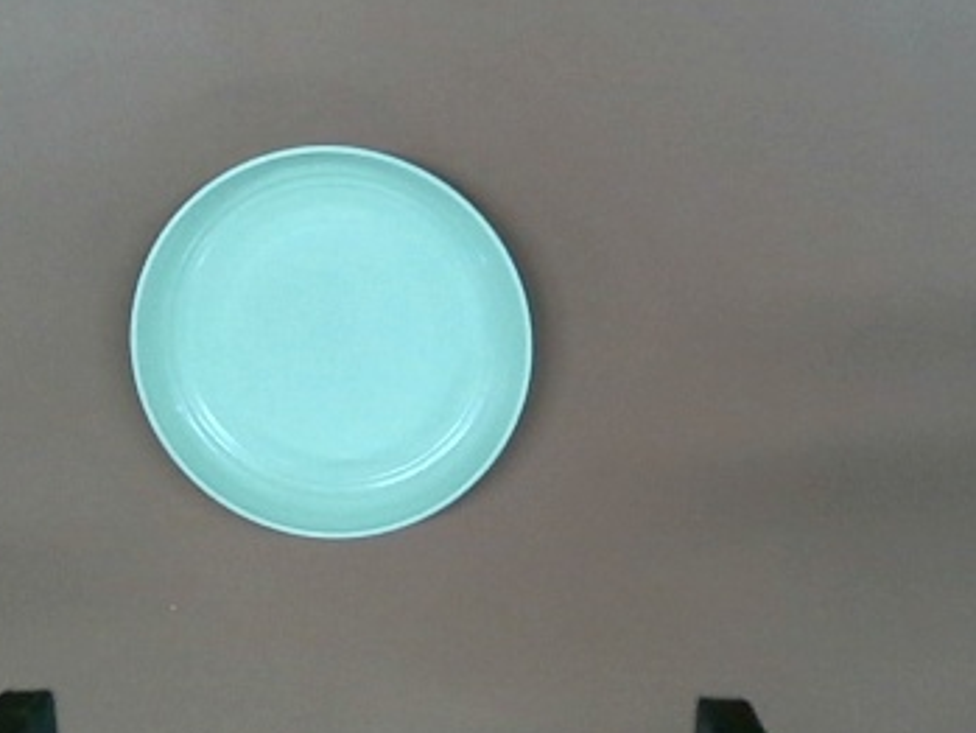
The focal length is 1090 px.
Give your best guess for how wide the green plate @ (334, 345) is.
I'd put it at 20.0 cm.
